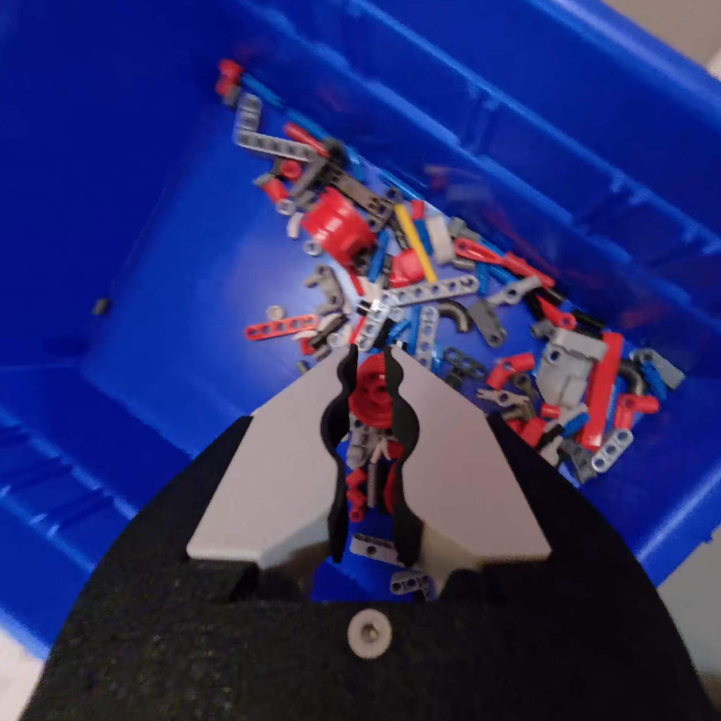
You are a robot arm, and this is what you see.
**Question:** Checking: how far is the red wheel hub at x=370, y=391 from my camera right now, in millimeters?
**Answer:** Around 164 millimeters.

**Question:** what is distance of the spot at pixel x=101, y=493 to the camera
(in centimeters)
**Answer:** Around 15.5 centimeters.

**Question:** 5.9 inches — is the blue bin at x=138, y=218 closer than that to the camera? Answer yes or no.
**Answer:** No.

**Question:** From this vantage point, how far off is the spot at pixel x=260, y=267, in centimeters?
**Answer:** It's roughly 19.3 centimeters from the lens.

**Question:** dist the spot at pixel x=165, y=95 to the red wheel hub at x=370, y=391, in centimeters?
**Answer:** approx 16.2 centimeters

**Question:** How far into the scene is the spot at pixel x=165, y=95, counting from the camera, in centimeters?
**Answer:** Somewhere near 17.4 centimeters.

